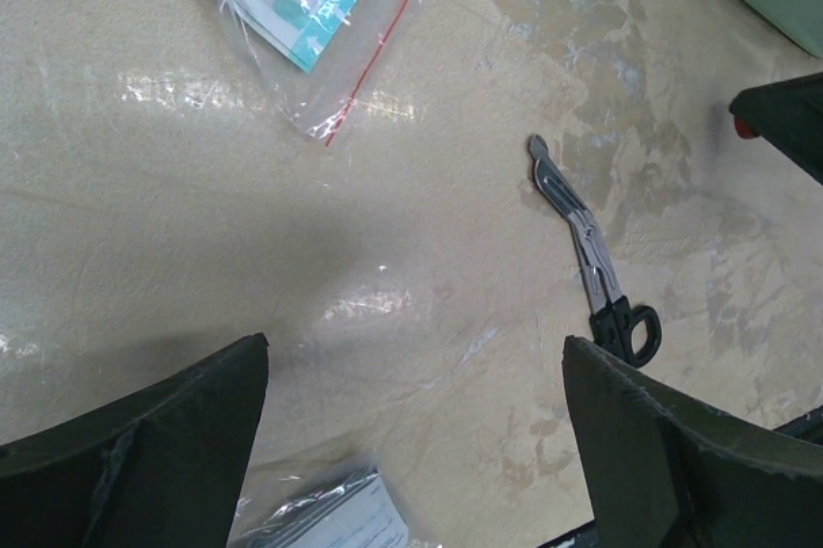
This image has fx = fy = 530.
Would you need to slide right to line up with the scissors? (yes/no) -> yes
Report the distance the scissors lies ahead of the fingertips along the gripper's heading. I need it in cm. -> 7.8cm
